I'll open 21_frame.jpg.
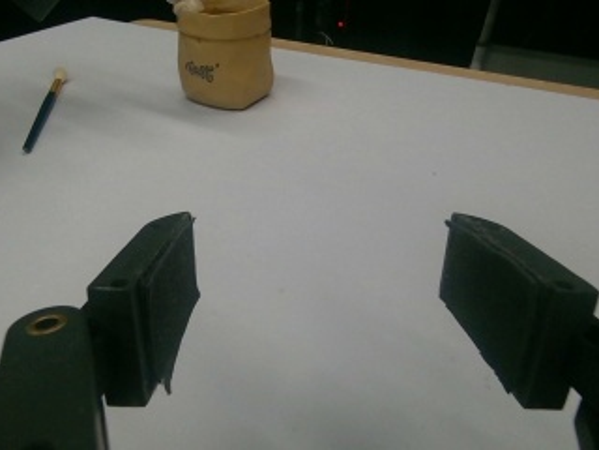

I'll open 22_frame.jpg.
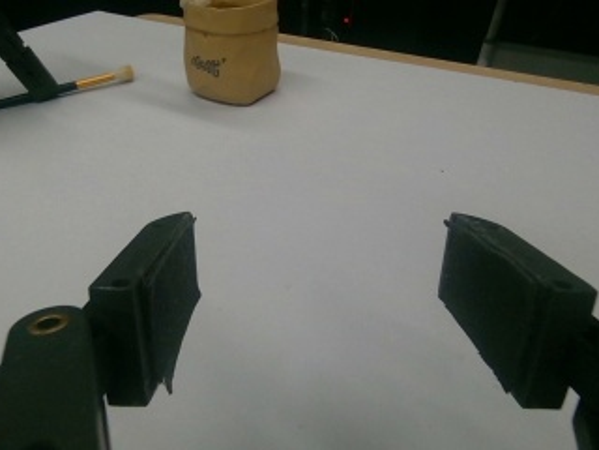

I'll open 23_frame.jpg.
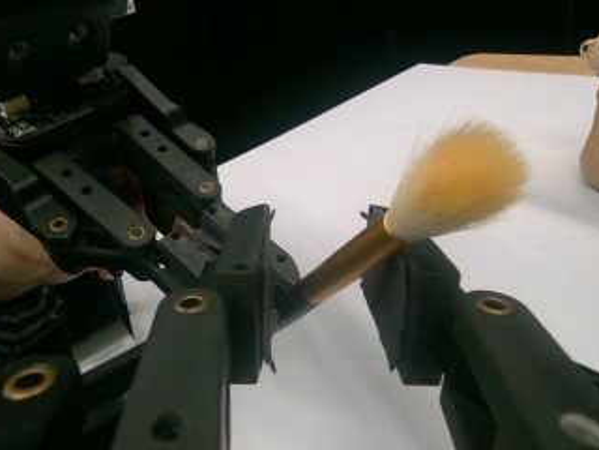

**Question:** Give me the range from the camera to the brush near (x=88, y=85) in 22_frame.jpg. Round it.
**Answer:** 0.38 meters.

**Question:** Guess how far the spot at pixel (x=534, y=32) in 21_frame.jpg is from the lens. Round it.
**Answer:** 1.43 meters.

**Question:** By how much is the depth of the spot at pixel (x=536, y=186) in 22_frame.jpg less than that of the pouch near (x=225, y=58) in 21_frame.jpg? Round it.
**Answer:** 0.07 meters.

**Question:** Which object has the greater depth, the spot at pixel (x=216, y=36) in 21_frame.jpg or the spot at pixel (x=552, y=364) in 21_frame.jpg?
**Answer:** The spot at pixel (x=216, y=36) in 21_frame.jpg.

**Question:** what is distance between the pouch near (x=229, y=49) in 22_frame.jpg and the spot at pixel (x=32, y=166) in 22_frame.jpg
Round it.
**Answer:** 0.17 meters.

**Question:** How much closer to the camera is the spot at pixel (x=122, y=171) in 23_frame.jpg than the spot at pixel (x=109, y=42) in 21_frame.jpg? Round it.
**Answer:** 0.35 meters.

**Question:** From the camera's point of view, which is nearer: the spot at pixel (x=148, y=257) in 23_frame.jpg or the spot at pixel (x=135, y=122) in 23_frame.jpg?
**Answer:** The spot at pixel (x=148, y=257) in 23_frame.jpg.

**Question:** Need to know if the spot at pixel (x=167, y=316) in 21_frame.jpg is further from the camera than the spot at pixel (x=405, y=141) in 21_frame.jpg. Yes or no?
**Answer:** No.

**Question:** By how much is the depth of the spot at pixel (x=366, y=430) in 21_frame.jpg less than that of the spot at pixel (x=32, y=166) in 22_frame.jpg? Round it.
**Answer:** 0.13 meters.

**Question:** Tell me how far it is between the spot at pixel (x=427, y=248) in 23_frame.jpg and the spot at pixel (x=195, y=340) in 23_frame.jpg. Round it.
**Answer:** 0.04 meters.

